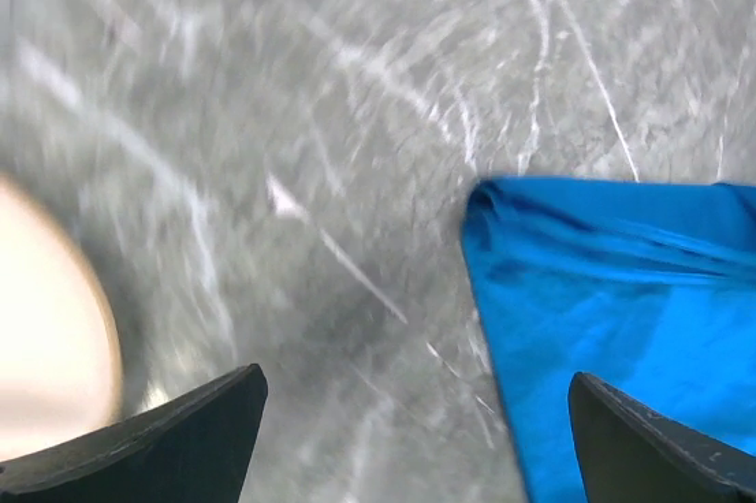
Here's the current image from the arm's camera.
1. fingers to the blue cloth at [654, 289] how far
Round it. Say it as you would aloud.
Twenty-three centimetres
2. Tell me how much farther the gripper must advance to line up with the cream plate at [59, 338]. Round it. Say it as you would aloud.
Four centimetres
3. If you want to line up with the cream plate at [59, 338], is it a left or a right move?
Left
